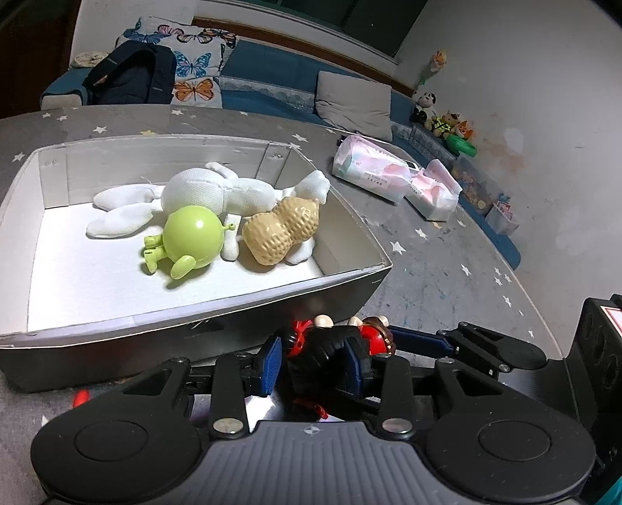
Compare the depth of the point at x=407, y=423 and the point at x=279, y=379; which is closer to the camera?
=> The point at x=407, y=423
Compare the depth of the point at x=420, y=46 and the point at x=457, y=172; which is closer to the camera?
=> The point at x=457, y=172
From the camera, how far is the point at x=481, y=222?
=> Approximately 5.3 feet
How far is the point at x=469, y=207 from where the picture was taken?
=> Approximately 5.4 feet
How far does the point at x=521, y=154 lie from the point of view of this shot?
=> Approximately 5.2 feet
